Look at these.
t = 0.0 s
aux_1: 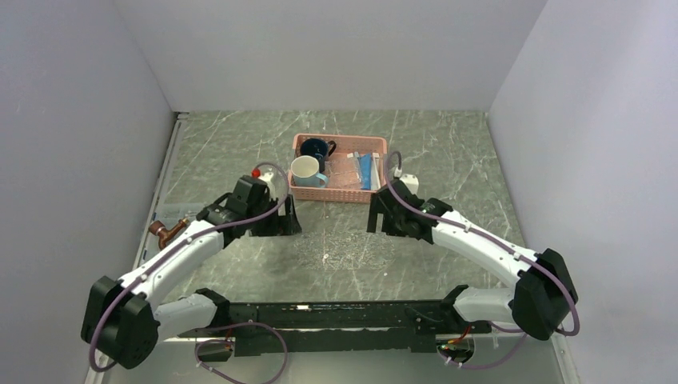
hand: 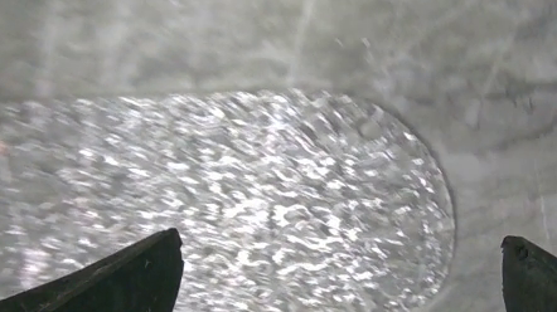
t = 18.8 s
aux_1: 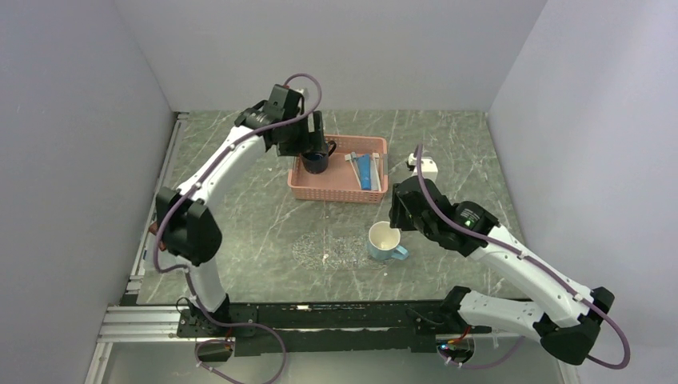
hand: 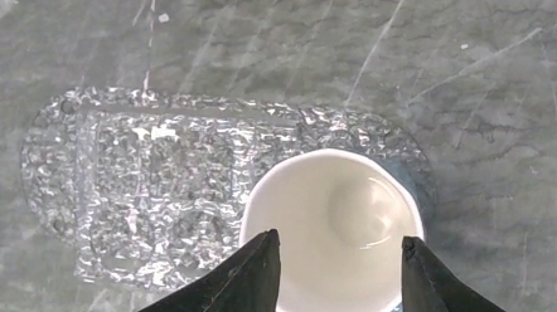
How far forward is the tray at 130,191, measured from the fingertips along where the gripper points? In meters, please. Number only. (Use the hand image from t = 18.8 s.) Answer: 0.154
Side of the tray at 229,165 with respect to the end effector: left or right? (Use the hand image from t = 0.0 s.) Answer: left
